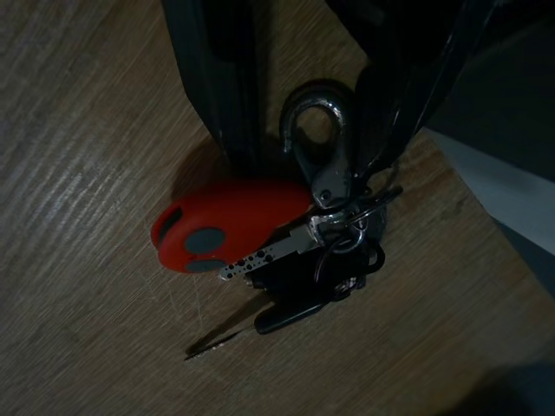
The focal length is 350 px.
Give me the direct distance from the surface at <345, 308> to the surface at <121, 60>. Answer: 12.6 centimetres
Give me the direct distance from the surface at <330, 157> to the surface at <44, 250>. Answer: 9.6 centimetres
Give me the direct distance from the surface at <414, 115> to the surface at <404, 79>. Answer: 0.9 centimetres
Say the depth of the surface at <26, 361>. Answer: 12.9 centimetres
